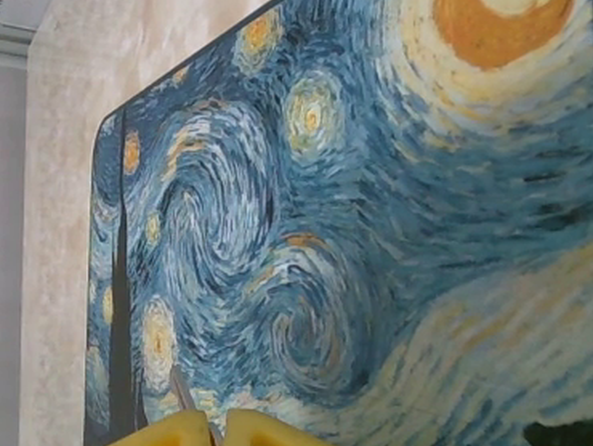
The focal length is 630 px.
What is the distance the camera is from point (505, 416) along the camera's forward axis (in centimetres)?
7.3

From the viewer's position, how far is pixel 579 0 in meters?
0.069

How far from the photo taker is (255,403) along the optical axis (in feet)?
0.382

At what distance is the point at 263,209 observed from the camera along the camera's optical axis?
11.8 centimetres

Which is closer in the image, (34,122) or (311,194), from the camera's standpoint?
(311,194)

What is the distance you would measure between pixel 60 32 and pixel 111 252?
47.8 cm

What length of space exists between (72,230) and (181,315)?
392 mm

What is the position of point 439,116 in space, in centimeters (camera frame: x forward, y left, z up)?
(8.4, -1.8, 1.4)

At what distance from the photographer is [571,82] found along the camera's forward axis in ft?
0.227

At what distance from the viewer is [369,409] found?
92mm

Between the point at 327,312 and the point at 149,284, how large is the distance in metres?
0.072

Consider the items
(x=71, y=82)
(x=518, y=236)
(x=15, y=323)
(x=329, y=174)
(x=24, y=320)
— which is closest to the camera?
(x=518, y=236)

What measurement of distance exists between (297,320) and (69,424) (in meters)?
0.432

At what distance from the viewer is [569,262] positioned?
0.225 feet

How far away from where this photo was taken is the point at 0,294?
70.5cm

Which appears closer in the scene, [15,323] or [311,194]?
[311,194]

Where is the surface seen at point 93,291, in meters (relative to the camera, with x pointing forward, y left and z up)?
(0.193, 0.064, -0.022)

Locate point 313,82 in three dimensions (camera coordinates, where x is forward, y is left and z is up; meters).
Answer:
(0.107, -0.003, 0.024)

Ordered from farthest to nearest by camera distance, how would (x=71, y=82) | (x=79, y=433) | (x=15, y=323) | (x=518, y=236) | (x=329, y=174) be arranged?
1. (x=15, y=323)
2. (x=71, y=82)
3. (x=79, y=433)
4. (x=329, y=174)
5. (x=518, y=236)

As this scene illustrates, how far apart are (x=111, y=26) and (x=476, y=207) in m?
0.427

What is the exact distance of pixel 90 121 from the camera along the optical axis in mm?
479

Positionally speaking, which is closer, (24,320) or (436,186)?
(436,186)

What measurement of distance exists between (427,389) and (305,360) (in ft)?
0.088
